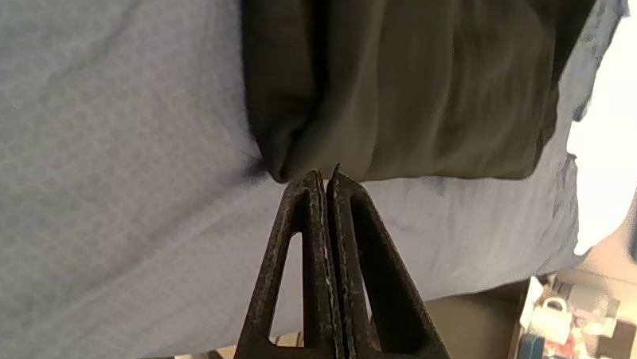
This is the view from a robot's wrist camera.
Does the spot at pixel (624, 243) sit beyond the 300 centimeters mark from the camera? Nope.
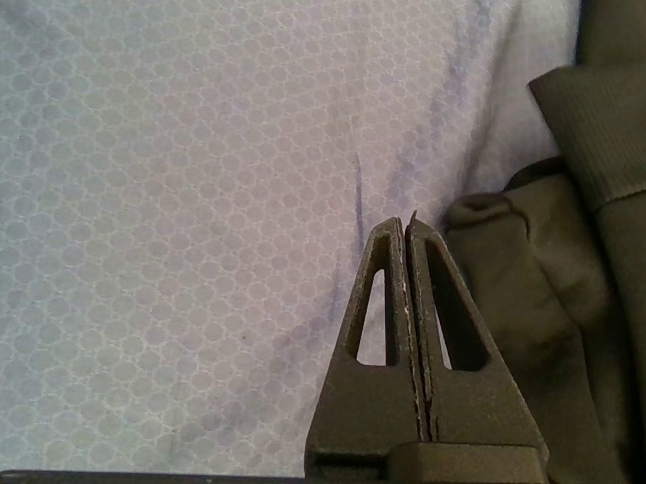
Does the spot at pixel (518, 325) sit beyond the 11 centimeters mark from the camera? Yep.
